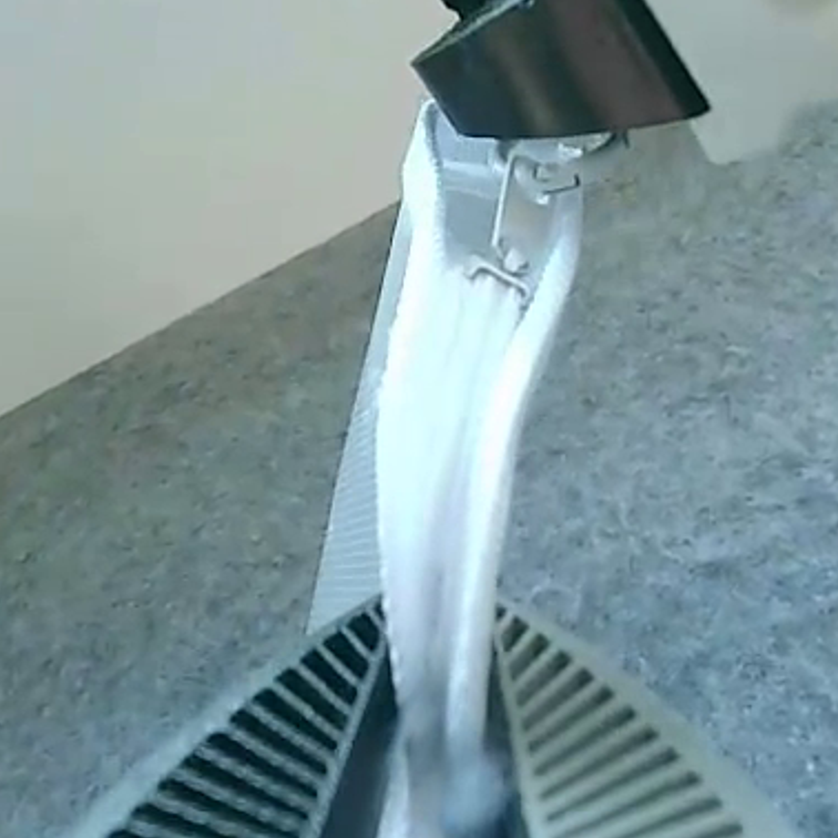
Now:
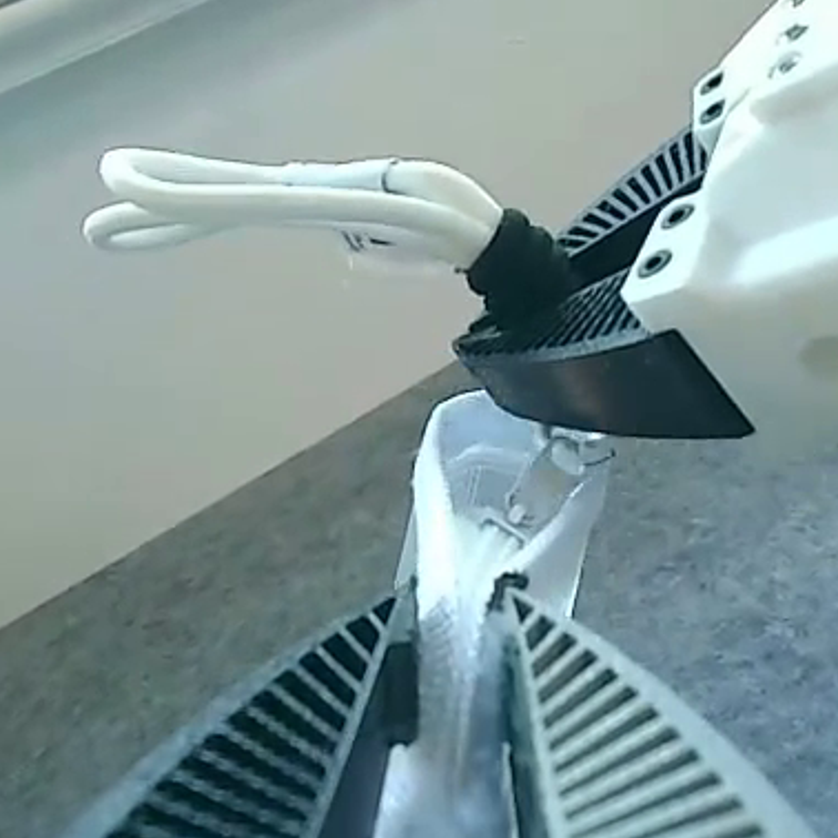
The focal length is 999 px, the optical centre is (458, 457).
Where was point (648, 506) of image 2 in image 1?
[682, 331]
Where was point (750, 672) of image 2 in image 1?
[781, 517]
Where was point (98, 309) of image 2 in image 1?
[78, 75]
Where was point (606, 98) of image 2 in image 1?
out of view
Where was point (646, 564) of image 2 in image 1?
[675, 394]
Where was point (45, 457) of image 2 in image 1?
[25, 243]
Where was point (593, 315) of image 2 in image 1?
moved
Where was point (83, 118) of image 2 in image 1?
out of view
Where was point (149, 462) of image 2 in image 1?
[139, 254]
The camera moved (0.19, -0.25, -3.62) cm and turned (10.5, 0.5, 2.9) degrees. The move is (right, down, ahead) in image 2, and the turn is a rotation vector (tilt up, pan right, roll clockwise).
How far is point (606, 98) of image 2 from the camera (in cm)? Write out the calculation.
Same point in image 1: out of view, so can't triangulate
Depth ≈ 58.4 cm
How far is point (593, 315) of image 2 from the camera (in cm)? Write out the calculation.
Same point in image 1: it moved, so can't triangulate
Depth ≈ 18.1 cm
